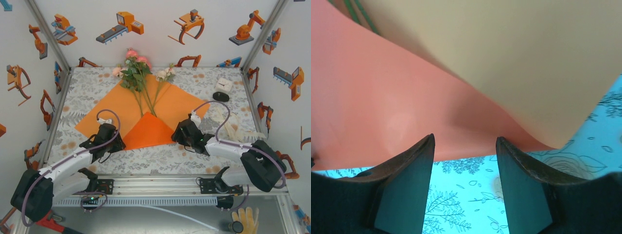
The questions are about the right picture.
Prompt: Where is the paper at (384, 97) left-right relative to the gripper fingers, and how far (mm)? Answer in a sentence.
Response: The left/right gap between the gripper fingers and the paper at (384, 97) measures 84 millimetres to the left.

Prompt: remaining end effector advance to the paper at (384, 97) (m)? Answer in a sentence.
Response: Projected onto the approach axis, the distance from the fingertips to the paper at (384, 97) comes to 0.059 metres.

